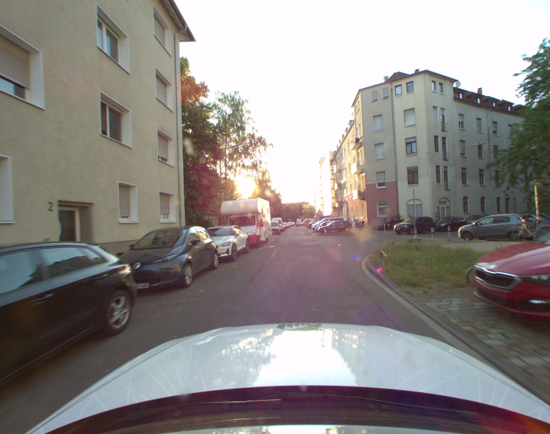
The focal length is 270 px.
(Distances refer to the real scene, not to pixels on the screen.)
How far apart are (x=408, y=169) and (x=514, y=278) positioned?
3296 centimetres

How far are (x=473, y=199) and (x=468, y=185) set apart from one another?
6.49ft

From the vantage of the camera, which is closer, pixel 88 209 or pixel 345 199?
pixel 88 209

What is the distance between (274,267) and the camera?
30.8 feet

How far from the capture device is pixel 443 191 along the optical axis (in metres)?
30.2

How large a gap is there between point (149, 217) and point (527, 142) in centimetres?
2671

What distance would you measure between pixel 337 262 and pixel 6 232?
922cm

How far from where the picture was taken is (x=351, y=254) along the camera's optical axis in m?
12.0

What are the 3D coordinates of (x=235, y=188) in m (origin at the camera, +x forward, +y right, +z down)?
(30.76, -4.18, -3.07)

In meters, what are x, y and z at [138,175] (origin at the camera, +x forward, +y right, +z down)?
(12.54, -5.90, -1.77)

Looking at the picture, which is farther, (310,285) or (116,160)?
(116,160)

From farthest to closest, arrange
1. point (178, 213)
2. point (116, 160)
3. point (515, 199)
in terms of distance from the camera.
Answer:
point (515, 199) → point (178, 213) → point (116, 160)

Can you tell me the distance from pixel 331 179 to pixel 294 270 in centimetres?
5311

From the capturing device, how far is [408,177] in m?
36.5

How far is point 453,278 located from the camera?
6151 mm

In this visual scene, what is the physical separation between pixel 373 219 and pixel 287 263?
25864 millimetres

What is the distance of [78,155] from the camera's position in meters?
9.24

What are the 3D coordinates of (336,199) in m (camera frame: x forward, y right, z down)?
(59.65, 13.90, -3.79)

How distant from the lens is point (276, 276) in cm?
776

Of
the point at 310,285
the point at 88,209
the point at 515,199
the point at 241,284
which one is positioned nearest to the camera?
the point at 310,285

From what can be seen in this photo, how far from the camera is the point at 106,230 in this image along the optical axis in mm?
10315

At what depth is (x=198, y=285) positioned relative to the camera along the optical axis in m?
7.33

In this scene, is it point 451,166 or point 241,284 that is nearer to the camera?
point 241,284
